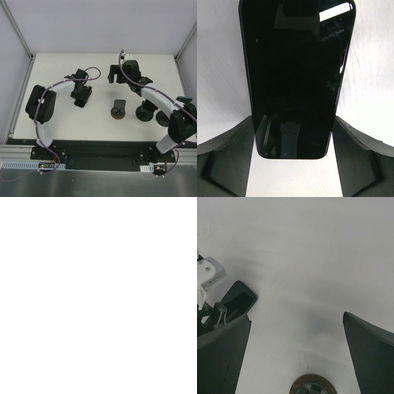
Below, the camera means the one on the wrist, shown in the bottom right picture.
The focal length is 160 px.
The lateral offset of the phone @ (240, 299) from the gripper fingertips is 5in to the left.
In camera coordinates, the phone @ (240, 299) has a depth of 14in.
